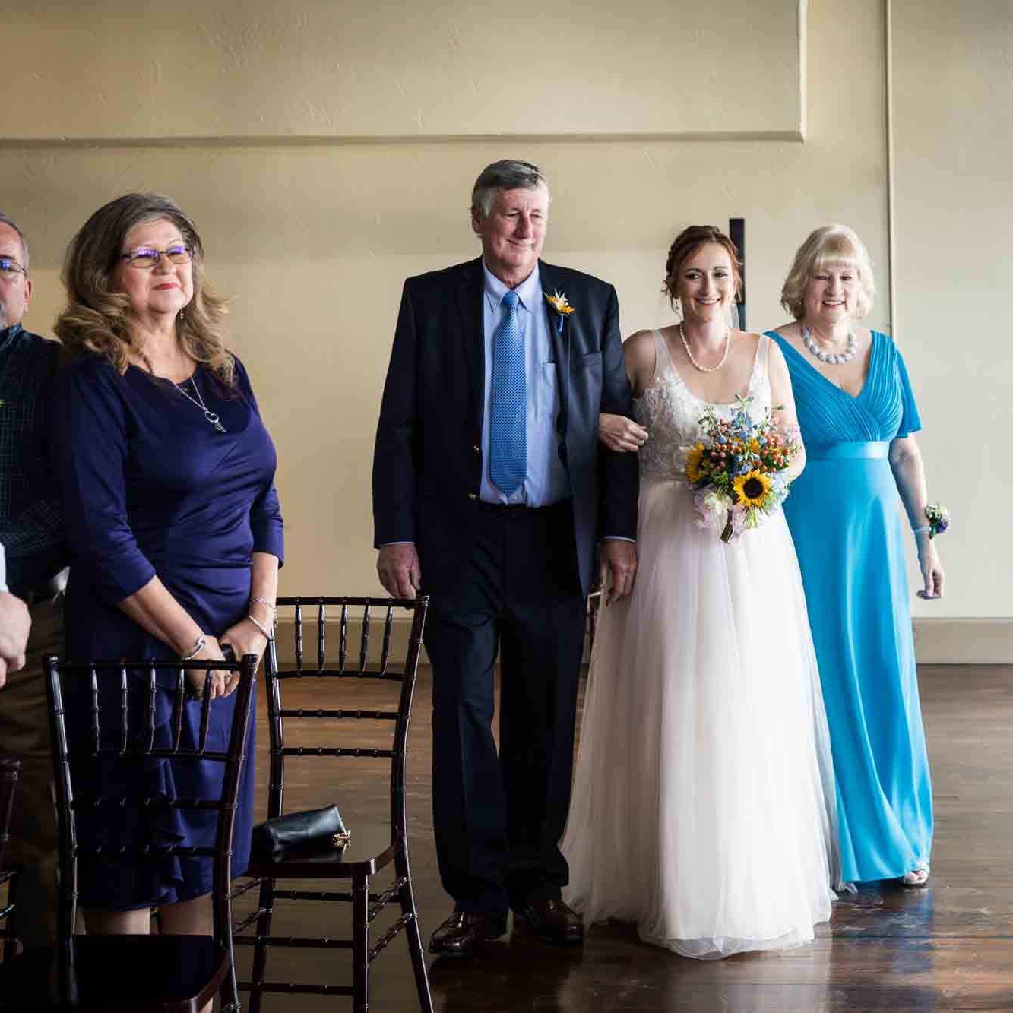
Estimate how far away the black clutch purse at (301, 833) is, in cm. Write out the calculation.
Opposite edges: (251, 851), (350, 832)
True size ≈ 20.6 cm
Apparent size = √((350 − 251)² + (851 − 832)²) = 101 px
Focal length ≈ 1450 px
Depth = focal length × true size ÷ apparent size = 1450 × 20.6 ÷ 101 = 295.7 cm
